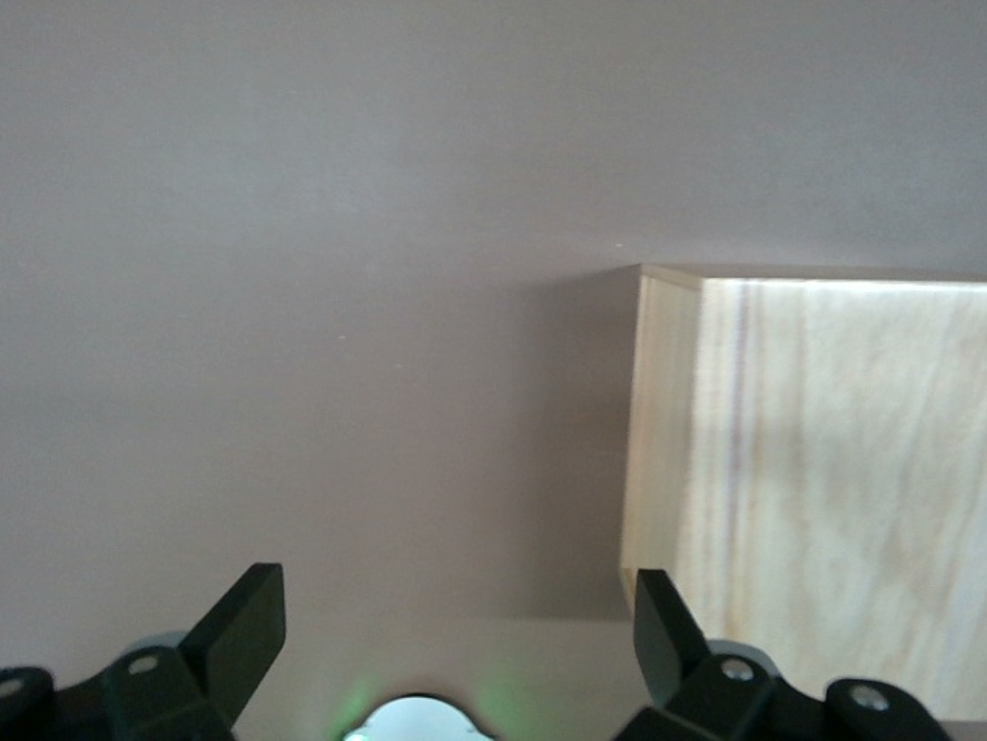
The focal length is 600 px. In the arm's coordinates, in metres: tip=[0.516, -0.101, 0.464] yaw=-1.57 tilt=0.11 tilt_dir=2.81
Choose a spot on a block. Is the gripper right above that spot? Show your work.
Block: at (807, 456)
Spot straight below the gripper: (503, 351)
Error right in the picture ~ 0.220 m
Error up in the picture ~ -0.047 m
Picture right, in the arm's axes = (cos(yaw), sin(yaw)) = (cos(-1.57), sin(-1.57)) = (0.001, -1.000)
Picture up, in the arm's axes = (-sin(yaw), cos(yaw)) = (1.000, 0.001)
Move = error right * picture right + error up * picture up = 0.220 * (0.001, -1.000) + (-0.047) * (1.000, 0.001) = (-0.047, -0.220) m
Goal = tip + move = (0.516, -0.101) + (-0.047, -0.220) = (0.469, -0.321) m
Length of the move = sqrt((-0.047)**2 + (-0.220)**2) = 0.225 m
Lined up (within 0.02 m)? 0.225 >= 0.02, so no
